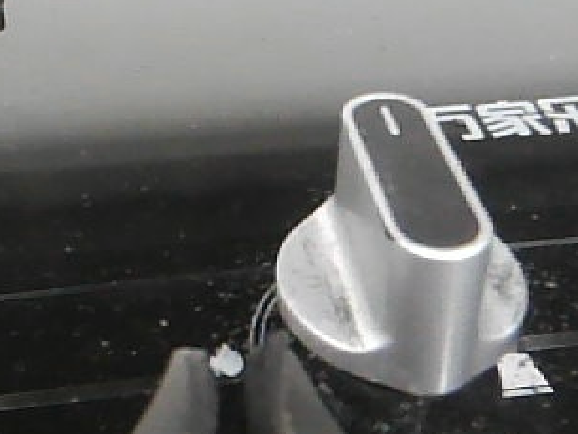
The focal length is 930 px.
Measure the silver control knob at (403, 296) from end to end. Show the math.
Real size ≈ 4.0 cm
Edge pixels: (336, 178), (456, 388)
Size in pixels = √((456 - 336)² + (388 - 178)²) = 242 px
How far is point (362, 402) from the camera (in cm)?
15.6
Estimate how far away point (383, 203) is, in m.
0.14
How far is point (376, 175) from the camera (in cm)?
14.5
